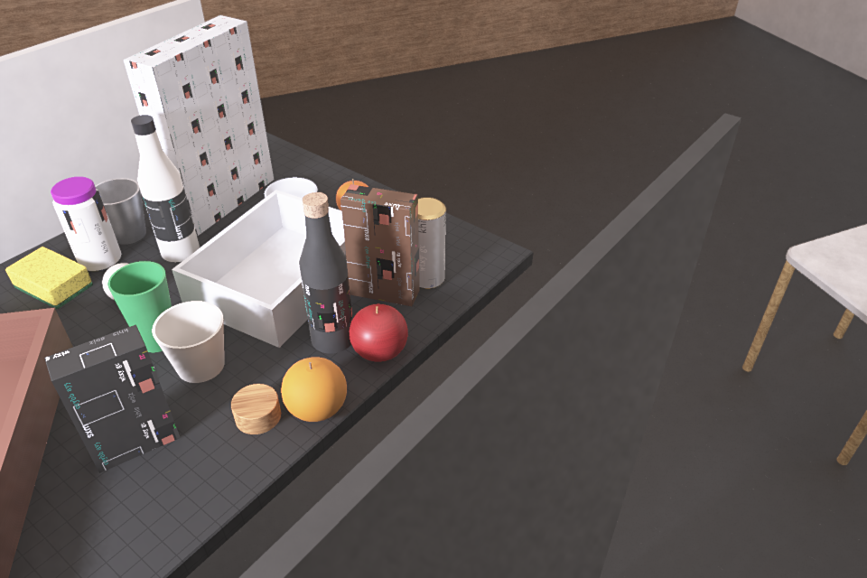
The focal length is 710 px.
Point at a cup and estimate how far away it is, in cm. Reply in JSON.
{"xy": [124, 211], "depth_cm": 111.0}
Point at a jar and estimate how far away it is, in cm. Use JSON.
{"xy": [86, 223], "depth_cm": 104.1}
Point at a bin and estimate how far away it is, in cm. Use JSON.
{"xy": [256, 269], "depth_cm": 110.1}
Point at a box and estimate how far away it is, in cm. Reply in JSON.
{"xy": [113, 397], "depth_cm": 77.1}
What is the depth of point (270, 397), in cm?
86.8
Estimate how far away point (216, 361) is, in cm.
91.8
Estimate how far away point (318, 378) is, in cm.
83.8
